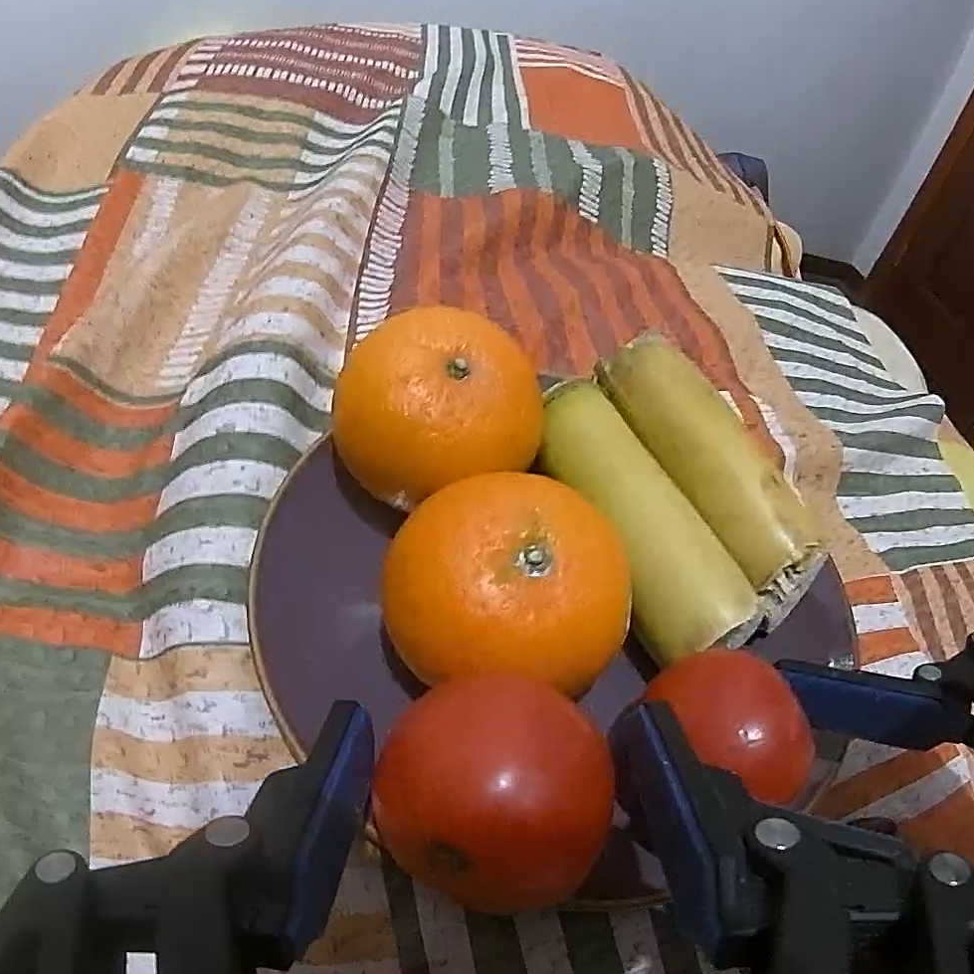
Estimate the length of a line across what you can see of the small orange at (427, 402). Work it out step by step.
Actual size ≈ 6.4 cm
Edge pixels: (333, 435), (532, 366)
Size in pixels = √((532 − 333)² + (435 − 366)²) = 211 px
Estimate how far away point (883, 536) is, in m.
0.252
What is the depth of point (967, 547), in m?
0.264
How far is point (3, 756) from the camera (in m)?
0.121
